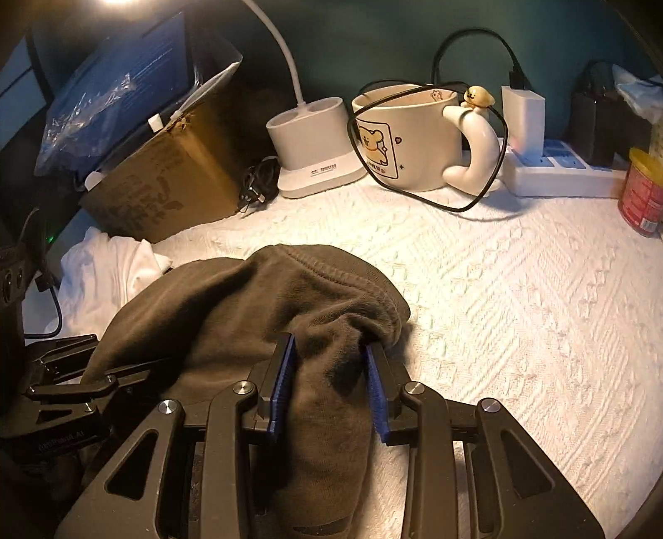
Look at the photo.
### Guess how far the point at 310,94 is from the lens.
That's 9.6 inches.

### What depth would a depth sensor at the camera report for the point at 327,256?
5.4 inches.

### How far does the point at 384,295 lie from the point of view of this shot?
The camera is 4.5 inches from the point at 384,295.

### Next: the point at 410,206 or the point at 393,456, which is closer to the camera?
The point at 393,456 is in front.

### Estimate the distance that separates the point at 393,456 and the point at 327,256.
Approximately 4.3 inches.

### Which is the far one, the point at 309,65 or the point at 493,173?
The point at 309,65 is deeper.

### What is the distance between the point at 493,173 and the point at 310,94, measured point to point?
Looks like 8.5 inches.

